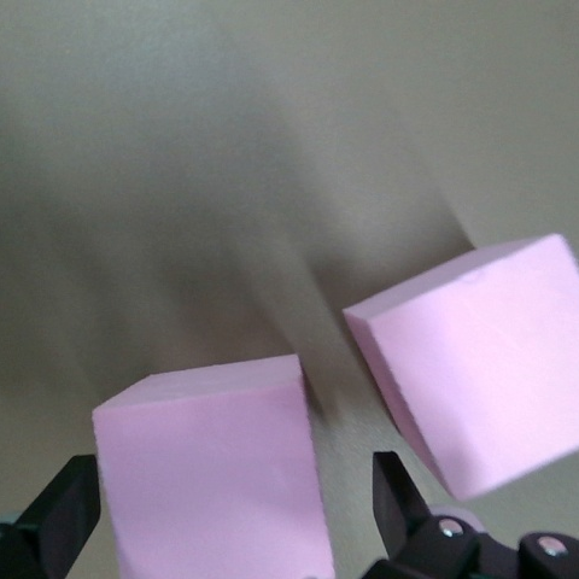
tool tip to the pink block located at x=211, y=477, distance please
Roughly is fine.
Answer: ~0.03 meters
